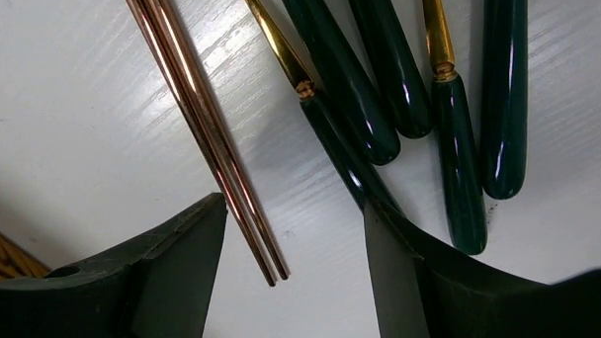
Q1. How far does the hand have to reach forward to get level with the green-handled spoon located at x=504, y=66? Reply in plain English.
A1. Still 2.0 centimetres.

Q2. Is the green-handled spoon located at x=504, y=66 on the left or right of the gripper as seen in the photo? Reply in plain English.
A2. From what I can see, right.

